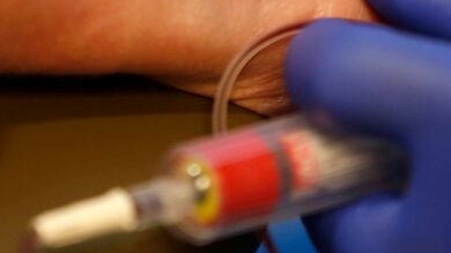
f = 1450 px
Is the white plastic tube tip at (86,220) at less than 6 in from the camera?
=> nope
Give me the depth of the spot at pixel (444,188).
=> 11.7 in
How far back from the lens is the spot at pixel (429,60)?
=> 11.7 in
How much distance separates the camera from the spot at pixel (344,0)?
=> 14.0 in
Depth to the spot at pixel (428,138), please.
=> 11.6 in
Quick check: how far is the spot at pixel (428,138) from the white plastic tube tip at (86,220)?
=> 2.9 in
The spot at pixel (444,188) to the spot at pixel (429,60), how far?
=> 1.0 in
